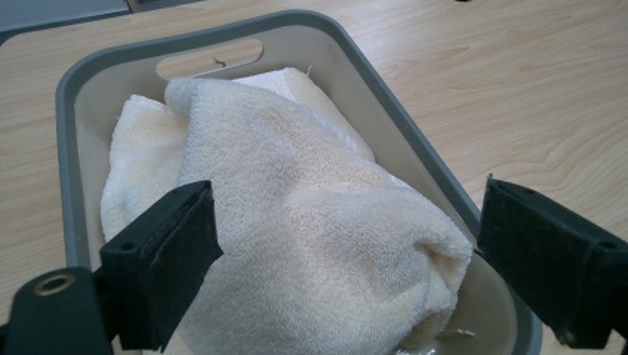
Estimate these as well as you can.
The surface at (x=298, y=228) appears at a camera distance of 5.2 inches.
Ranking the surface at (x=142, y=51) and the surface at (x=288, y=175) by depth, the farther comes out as the surface at (x=142, y=51).
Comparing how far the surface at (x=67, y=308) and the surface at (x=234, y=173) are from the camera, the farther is the surface at (x=234, y=173).
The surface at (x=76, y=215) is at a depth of 6.1 inches.
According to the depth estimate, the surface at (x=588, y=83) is 14.0 inches from the camera.
